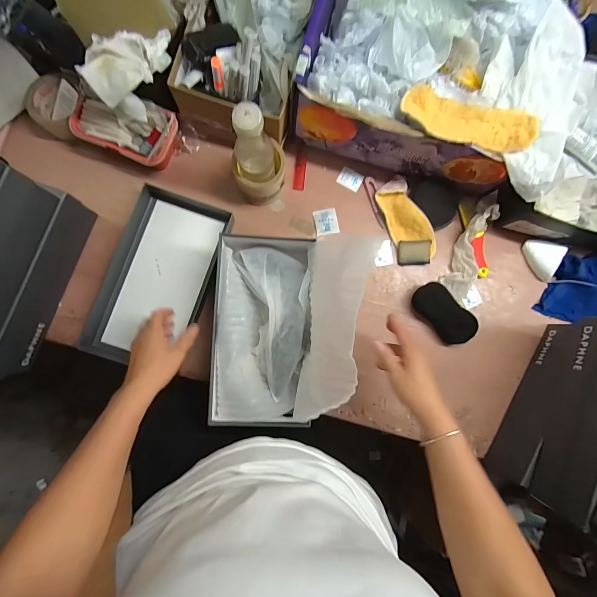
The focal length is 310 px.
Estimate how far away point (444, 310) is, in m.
0.57
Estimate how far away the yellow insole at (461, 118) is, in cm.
46.7
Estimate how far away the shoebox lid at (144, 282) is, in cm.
55.9
